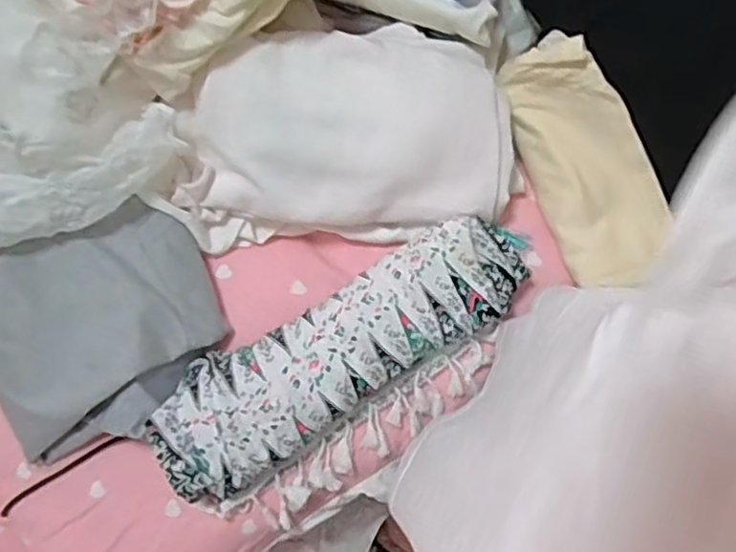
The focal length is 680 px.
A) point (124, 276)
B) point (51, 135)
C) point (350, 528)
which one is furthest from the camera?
point (350, 528)

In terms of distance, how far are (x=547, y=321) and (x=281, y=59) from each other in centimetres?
29.4

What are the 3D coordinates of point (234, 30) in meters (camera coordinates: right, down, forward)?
(-0.103, -0.190, 0.525)

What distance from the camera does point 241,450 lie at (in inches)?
20.50

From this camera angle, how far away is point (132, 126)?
1.777 feet

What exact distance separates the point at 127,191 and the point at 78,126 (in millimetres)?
62

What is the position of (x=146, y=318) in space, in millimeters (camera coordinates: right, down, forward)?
(-178, 34, 546)

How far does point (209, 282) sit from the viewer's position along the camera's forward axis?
1.961 ft

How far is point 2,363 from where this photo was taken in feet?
1.77

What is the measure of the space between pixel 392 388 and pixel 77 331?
0.26 metres

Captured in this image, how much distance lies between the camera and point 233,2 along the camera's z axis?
1.676ft

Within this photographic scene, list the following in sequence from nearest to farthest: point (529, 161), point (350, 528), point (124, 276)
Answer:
1. point (124, 276)
2. point (529, 161)
3. point (350, 528)

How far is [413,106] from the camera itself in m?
0.56

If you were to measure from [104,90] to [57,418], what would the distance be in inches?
10.46

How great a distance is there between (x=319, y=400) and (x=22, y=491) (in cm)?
27.2

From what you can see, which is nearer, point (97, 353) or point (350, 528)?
point (97, 353)

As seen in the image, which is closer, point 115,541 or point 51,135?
point 51,135

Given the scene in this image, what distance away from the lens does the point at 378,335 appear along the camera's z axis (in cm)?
54.3

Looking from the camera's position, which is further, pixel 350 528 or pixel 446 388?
pixel 350 528

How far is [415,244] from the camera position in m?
0.57

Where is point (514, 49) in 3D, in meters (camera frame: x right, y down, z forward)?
(0.141, -0.219, 0.656)

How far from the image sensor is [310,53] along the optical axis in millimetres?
550

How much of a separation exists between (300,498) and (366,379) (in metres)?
0.11
